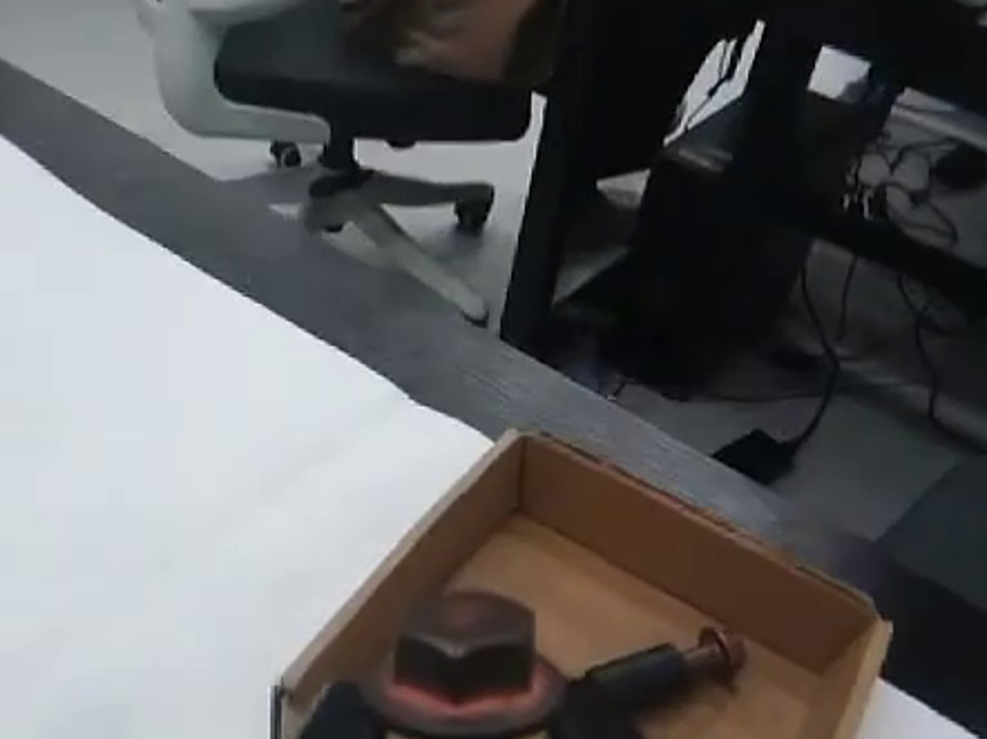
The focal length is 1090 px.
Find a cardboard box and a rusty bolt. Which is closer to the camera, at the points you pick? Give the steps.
Cardboard box: pixel (621, 568), depth ≈ 43.6 cm
Rusty bolt: pixel (467, 646), depth ≈ 10.4 cm
Depths: 10.4 < 43.6
Closer to the camera: rusty bolt
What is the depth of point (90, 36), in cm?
237.7
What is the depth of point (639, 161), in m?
1.913
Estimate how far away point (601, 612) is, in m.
0.419
